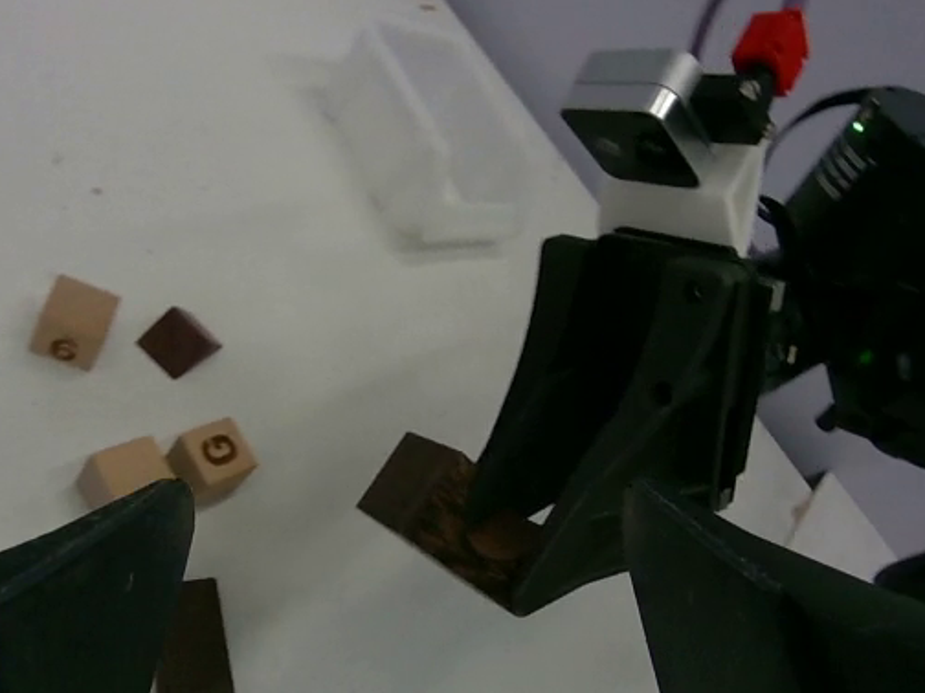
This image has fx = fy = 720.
(1) Cropping in from just one edge, from which edge, top or bottom, would the plain tan block at 116,472 survive longer than the plain tan cube at 79,310?
Solution: Top.
(2) If I poke the dark brown block at 177,341 on its left side, will it slide toward the centre of the photo?
Solution: Yes.
(3) If the plain tan cube at 79,310 slid straight away from the gripper, which way would it move across this image, right or left?
Solution: Left.
